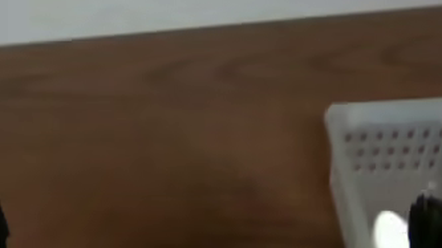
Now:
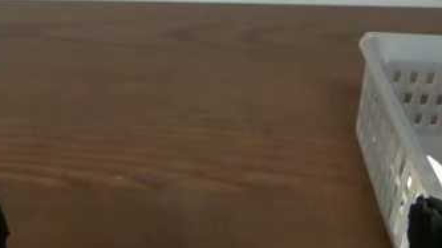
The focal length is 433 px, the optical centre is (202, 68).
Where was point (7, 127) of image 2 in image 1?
[2, 216]
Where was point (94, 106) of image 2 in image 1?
[82, 180]
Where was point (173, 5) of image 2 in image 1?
[147, 37]
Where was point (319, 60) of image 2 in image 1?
[293, 93]
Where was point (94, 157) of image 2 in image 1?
[88, 242]
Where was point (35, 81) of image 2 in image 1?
[22, 154]
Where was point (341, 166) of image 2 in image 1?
[316, 225]
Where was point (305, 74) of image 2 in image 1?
[281, 115]
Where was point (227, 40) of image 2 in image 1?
[203, 78]
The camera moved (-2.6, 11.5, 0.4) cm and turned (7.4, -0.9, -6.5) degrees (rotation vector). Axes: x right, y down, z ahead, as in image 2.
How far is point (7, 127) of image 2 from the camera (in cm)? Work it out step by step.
Same point in image 1: (2, 216)
Lens distortion: small
Corrected for the turn = (2, 216) rotated by (-7.4, 0.9, 6.5) degrees = (-19, 255)
Shift in y = 255 − 127 = 128 px
Pixels from centre = 255 − 68 = 187 px
Depth = (focal length × move down − pixels from centre × move ahead) / shift = (433 × 11.5 − 187 × 0.4) / 128 = (4979.5 − 74.8) / 128 = 4904.7 / 128 = 38.3 cm
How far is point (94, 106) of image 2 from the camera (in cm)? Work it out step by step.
Same point in image 1: (82, 180)
Lens distortion: small
Corrected for the turn = (82, 180) rotated by (-7.4, 0.9, 6.5) degrees = (69, 227)
Shift in y = 227 − 106 = 121 px
Pixels from centre = 227 − 68 = 159 px
Depth = (focal length × move down − pixels from centre × move ahead) / shift = (433 × 11.5 − 159 × 0.4) / 121 = (4979.5 − 63.6) / 121 = 4915.9 / 121 = 40.6 cm
